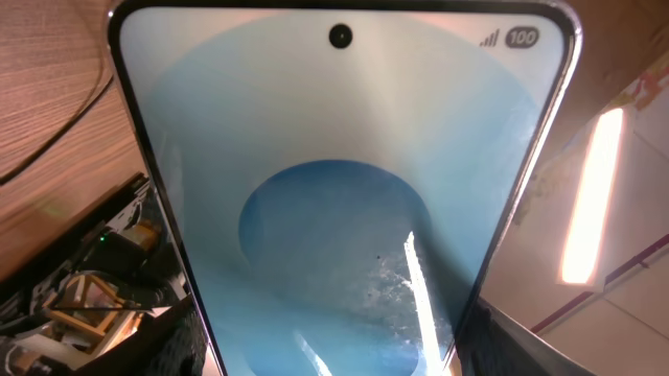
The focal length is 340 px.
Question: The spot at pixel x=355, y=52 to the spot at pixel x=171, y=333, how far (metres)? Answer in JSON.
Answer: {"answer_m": 0.07}

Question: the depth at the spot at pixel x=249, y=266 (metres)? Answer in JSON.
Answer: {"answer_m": 0.08}

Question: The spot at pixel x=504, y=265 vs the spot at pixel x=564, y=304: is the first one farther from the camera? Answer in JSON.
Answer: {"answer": true}

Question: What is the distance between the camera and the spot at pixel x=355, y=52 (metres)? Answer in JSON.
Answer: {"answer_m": 0.06}

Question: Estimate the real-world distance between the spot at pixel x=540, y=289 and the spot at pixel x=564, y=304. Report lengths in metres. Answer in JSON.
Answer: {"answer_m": 0.16}

